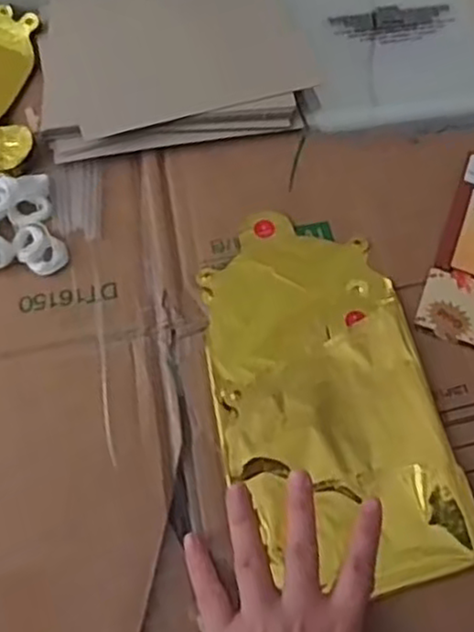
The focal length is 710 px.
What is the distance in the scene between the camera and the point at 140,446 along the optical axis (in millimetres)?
462

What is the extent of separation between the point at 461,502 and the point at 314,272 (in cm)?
17.7

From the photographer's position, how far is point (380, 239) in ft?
1.684

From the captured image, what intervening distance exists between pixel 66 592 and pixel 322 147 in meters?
0.346

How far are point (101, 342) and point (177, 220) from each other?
105 mm

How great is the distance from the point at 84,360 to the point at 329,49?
15.08 inches

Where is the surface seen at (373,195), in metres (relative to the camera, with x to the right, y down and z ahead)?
(0.105, -0.093, 0.532)

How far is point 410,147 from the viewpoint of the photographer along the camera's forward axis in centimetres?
55.3

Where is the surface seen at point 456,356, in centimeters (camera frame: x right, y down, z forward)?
(14.8, 2.7, 47.6)

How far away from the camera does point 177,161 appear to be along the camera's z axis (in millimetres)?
549

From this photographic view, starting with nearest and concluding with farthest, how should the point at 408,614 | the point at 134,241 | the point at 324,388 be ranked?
the point at 408,614 → the point at 324,388 → the point at 134,241

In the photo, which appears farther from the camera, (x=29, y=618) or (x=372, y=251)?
(x=372, y=251)

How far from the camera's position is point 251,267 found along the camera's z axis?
50.6 centimetres

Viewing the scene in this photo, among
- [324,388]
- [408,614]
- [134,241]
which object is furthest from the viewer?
[134,241]

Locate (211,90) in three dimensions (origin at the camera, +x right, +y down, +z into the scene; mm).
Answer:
(-20, -181, 558)

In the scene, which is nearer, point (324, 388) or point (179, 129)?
point (324, 388)

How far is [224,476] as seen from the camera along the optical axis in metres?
0.451

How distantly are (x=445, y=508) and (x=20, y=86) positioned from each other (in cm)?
45.3

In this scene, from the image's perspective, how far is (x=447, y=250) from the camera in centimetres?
50.6

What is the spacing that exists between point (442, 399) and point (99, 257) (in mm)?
256

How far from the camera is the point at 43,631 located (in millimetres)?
426

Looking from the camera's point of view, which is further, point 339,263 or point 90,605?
point 339,263

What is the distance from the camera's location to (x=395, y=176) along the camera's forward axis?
0.538 meters
